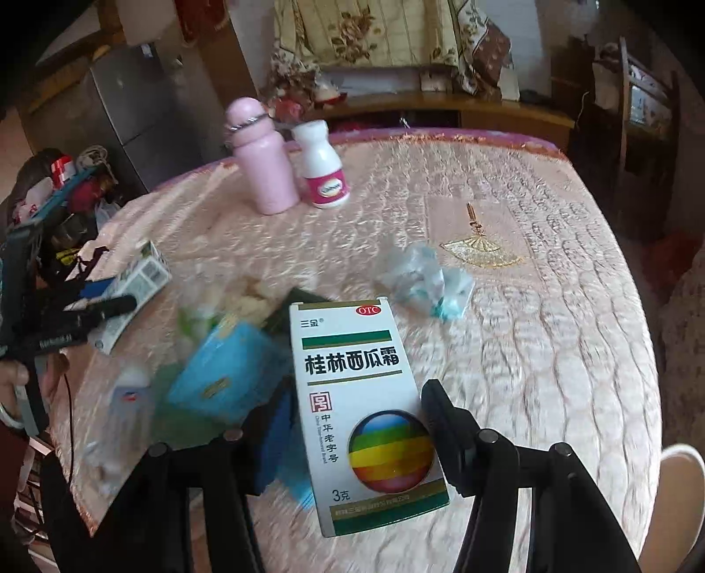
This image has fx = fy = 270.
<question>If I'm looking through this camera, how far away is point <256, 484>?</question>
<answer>59 millimeters</answer>
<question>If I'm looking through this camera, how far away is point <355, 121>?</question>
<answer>1133 millimeters</answer>
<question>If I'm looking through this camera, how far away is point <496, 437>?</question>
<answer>69 millimeters</answer>
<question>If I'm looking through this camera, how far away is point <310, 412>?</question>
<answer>87 millimeters</answer>
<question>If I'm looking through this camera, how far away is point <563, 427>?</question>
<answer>122 millimeters</answer>
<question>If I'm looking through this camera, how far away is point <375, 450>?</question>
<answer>80 millimeters</answer>
